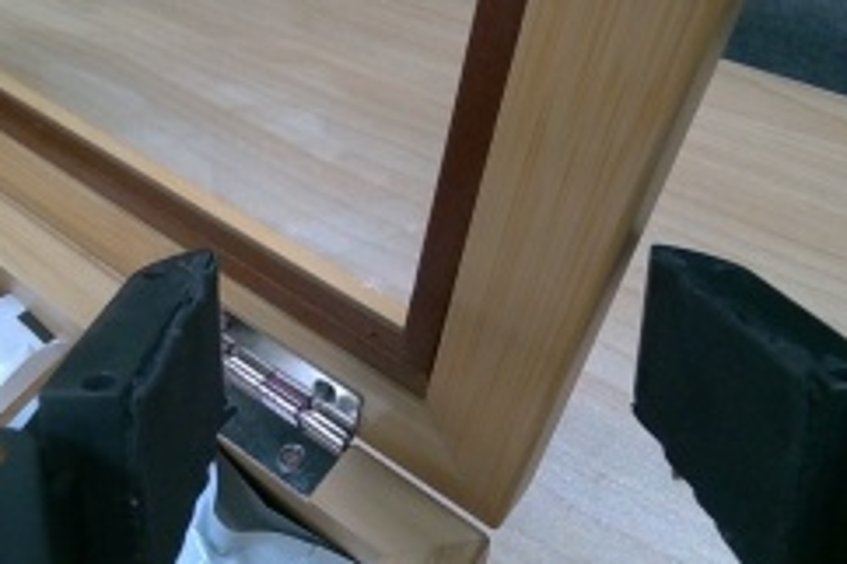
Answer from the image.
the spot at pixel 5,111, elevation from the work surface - 9 cm
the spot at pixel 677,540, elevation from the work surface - 0 cm
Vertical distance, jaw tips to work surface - 10 cm
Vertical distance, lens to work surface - 20 cm
